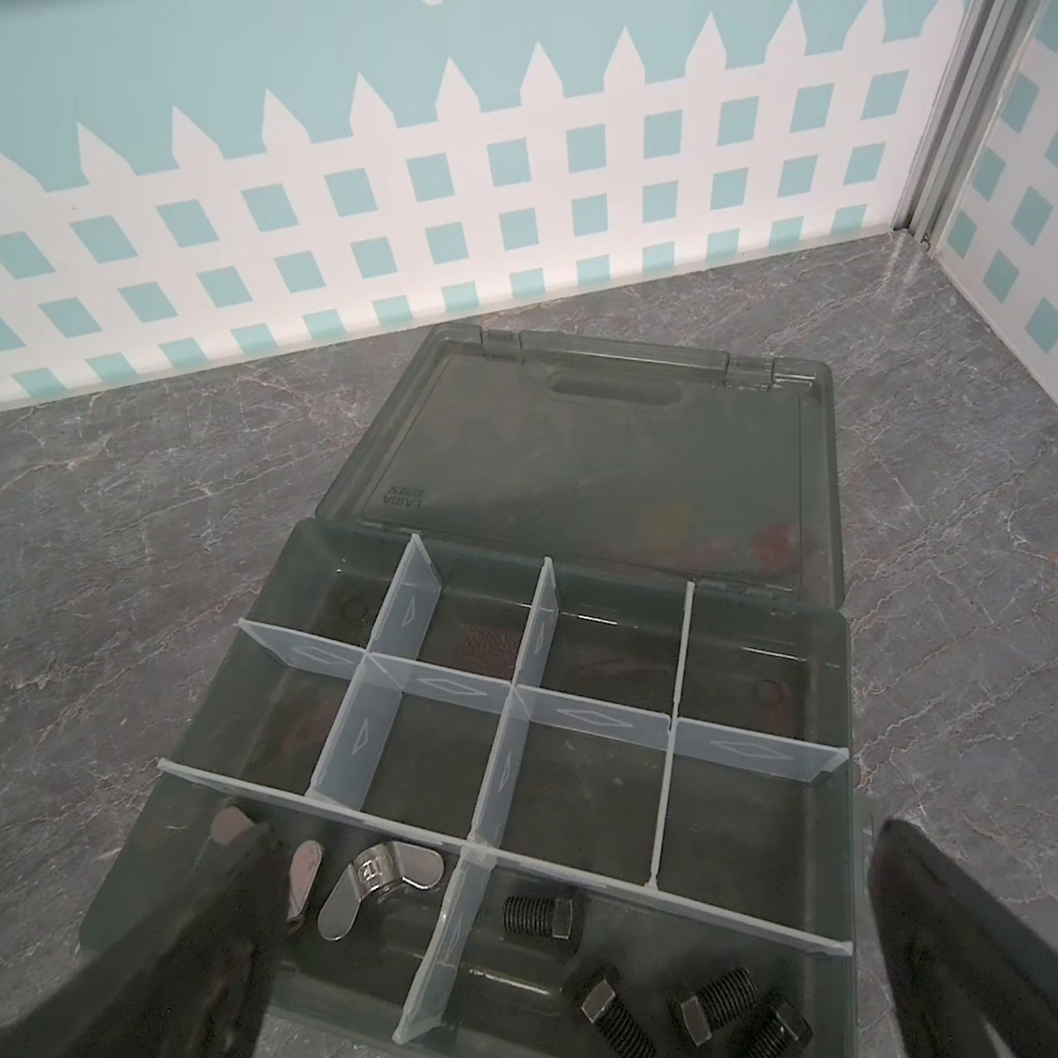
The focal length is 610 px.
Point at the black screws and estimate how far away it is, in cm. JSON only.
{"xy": [714, 1005], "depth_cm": 24.2}
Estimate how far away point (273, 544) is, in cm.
40.0
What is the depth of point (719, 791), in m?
0.299
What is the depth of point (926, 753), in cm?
30.4
